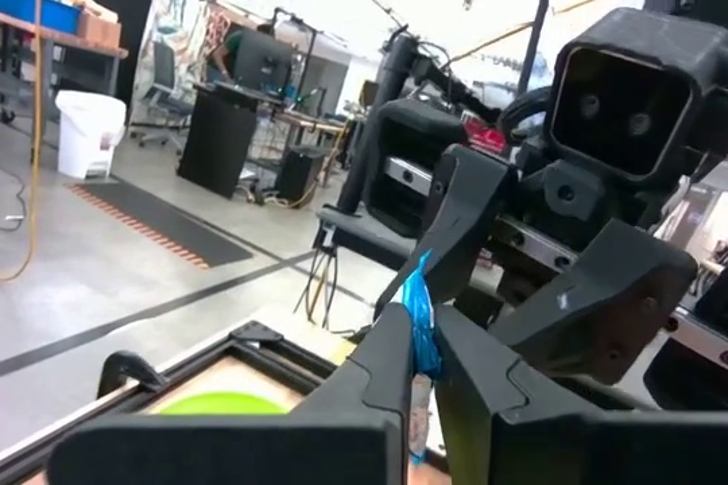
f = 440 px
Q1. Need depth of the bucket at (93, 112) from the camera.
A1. Approx. 3304 mm

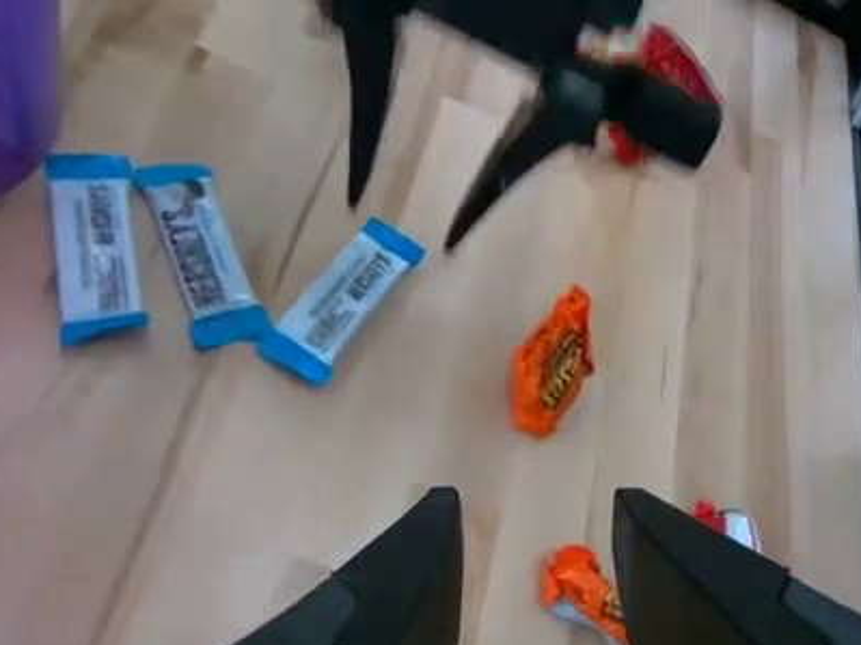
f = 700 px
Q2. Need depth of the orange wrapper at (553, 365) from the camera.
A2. Approx. 337 mm

